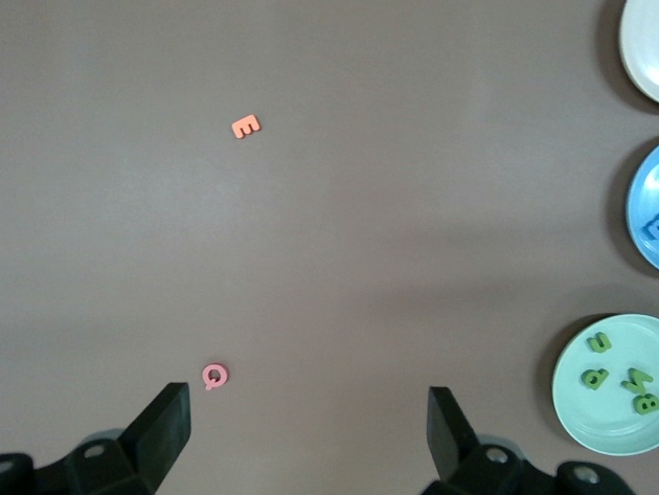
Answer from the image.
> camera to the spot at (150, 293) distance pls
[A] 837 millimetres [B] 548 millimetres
B
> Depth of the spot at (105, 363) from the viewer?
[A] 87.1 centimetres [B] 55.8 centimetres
B
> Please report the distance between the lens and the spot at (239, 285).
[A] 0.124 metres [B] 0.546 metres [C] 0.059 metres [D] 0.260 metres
B
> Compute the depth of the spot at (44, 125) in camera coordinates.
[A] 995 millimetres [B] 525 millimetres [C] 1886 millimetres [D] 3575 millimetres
B
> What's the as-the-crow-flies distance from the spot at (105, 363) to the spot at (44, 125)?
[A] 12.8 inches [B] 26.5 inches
A
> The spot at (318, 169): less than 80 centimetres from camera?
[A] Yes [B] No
A
